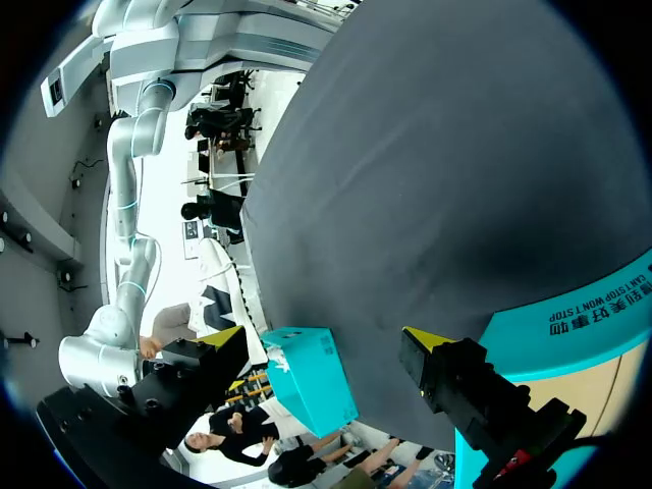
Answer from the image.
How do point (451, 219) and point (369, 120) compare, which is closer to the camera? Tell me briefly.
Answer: The closer one is point (451, 219).
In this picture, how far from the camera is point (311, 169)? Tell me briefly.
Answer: About 501 mm from the camera.
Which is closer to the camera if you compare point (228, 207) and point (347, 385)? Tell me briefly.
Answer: Should be point (347, 385).
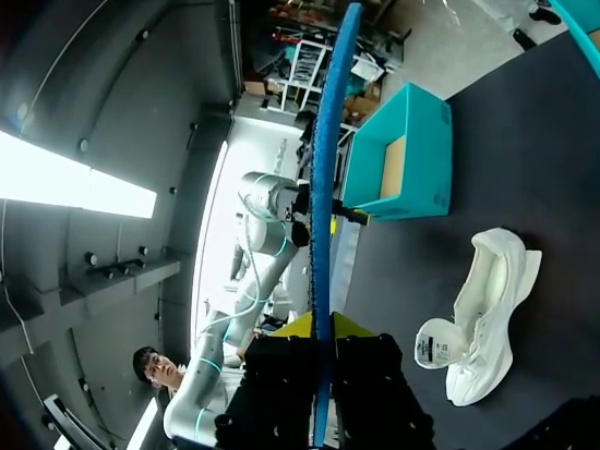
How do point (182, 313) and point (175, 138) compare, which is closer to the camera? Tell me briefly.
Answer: The closer one is point (175, 138).
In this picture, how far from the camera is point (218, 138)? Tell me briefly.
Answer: About 4686 mm from the camera.
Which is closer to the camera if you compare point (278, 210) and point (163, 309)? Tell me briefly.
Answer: Should be point (278, 210).
